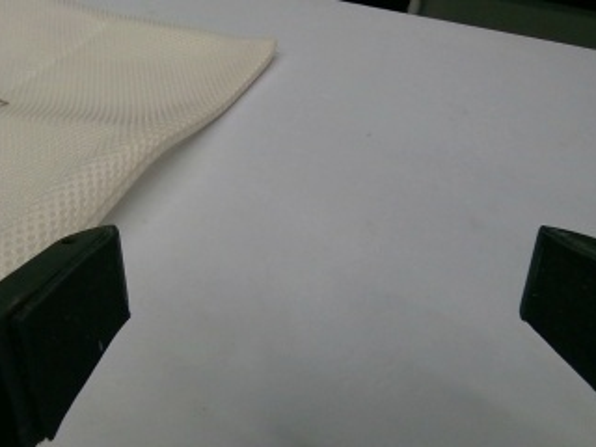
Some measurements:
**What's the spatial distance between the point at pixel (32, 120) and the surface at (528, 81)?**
~35.5 cm

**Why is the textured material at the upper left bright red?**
It isn't red; it's cream-coloured.

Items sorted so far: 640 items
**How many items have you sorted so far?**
640 items

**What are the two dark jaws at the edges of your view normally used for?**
They are used to grip and hold objects so you can pick them up and move them.

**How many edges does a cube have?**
12 edges

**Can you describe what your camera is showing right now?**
A pale, textured, mesh-like piece of material lies at the left of a mostly bare light grey surface, with your two black gripper fingers at the sides.

